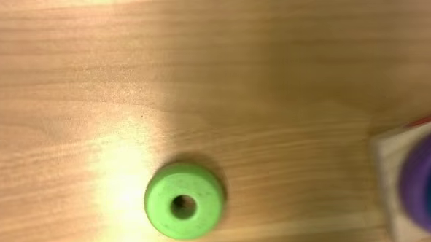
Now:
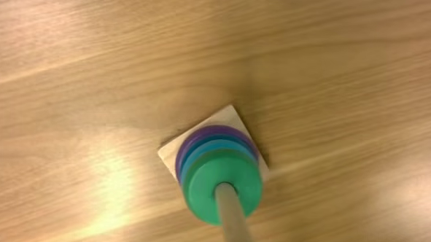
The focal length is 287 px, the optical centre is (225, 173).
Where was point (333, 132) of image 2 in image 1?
out of view
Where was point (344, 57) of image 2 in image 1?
out of view
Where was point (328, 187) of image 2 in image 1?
out of view
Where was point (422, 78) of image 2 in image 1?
out of view
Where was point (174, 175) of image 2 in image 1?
[382, 181]
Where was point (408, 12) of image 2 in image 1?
out of view
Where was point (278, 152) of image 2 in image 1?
out of view
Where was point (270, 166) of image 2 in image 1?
out of view
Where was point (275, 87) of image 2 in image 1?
out of view
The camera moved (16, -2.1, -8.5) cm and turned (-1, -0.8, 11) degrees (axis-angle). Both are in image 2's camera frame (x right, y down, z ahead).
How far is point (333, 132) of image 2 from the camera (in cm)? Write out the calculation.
Same point in image 1: out of view, so can't triangulate
Depth ≈ 30.6 cm
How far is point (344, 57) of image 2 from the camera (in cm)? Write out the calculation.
Same point in image 1: out of view, so can't triangulate
Depth ≈ 28.4 cm
